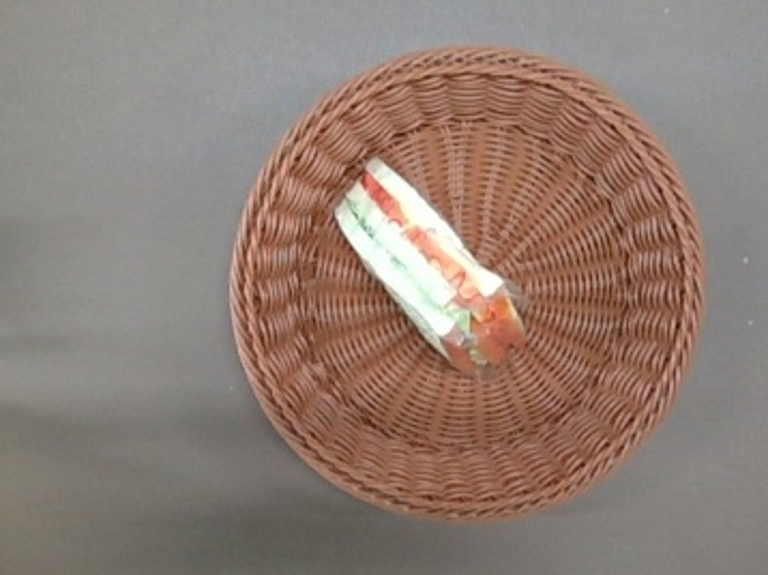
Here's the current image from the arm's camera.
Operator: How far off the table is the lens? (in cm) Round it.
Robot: 57 centimeters
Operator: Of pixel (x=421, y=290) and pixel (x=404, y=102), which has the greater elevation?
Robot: pixel (x=421, y=290)
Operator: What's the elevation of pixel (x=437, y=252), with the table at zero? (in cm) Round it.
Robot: 10 centimeters
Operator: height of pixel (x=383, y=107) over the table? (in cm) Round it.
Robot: 4 centimeters
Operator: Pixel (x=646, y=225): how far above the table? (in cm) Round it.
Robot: 3 centimeters
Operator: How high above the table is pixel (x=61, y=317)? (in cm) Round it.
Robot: 0 centimeters
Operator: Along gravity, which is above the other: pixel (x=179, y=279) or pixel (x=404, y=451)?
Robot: pixel (x=404, y=451)
